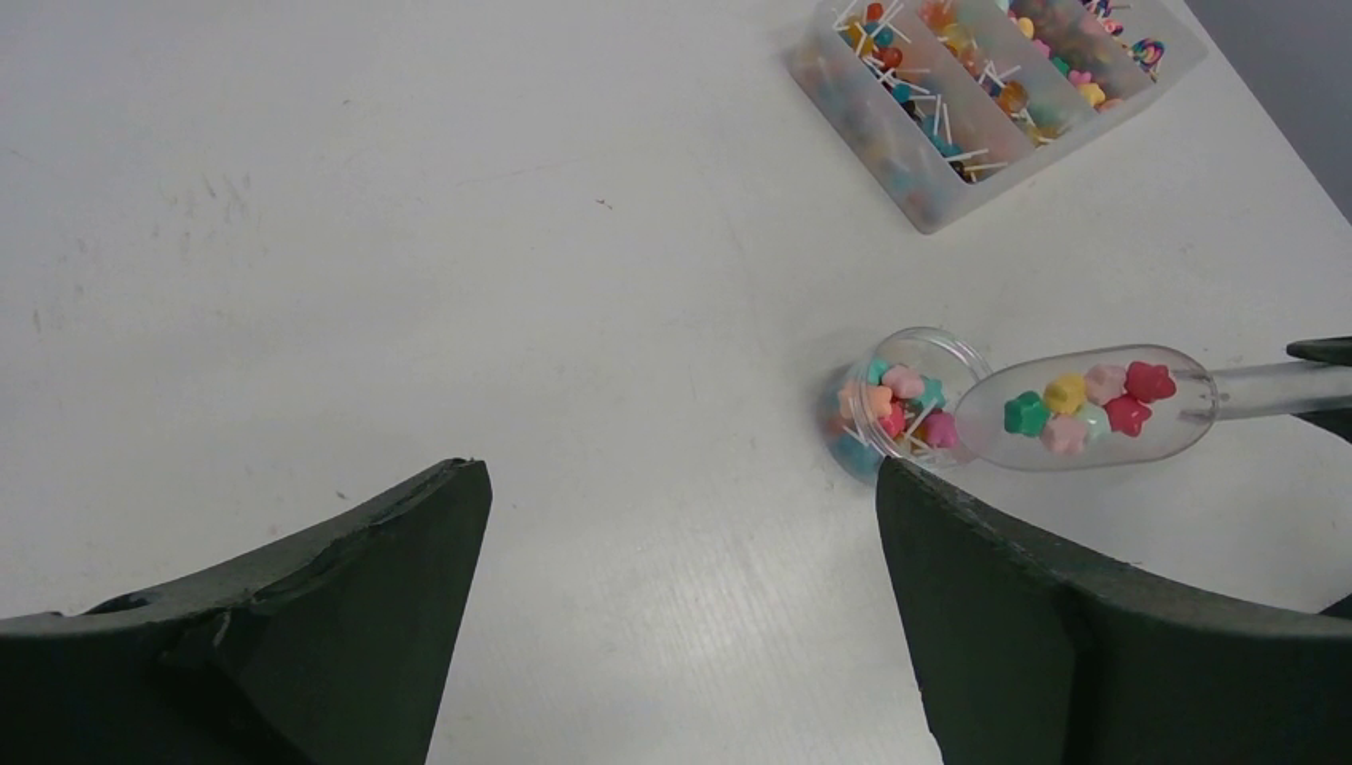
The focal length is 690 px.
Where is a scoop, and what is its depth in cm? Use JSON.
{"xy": [1298, 386], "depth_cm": 32.3}
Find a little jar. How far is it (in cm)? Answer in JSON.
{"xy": [922, 362], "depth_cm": 41.3}
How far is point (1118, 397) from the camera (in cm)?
33.3
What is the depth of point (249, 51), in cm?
45.0
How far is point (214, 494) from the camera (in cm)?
35.4
